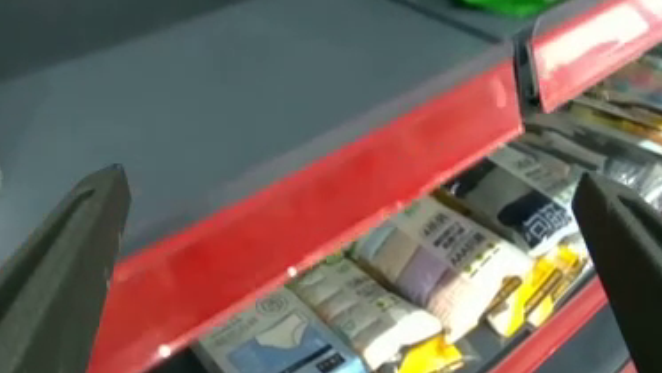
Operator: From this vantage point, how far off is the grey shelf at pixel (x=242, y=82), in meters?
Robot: 0.291 metres
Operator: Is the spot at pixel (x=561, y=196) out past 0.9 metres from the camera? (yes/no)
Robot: No
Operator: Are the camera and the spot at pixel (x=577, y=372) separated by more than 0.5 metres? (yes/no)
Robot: Yes
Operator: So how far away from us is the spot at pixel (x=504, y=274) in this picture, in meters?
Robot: 0.656 metres
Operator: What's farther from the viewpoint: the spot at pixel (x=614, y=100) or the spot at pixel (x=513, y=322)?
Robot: The spot at pixel (x=614, y=100)
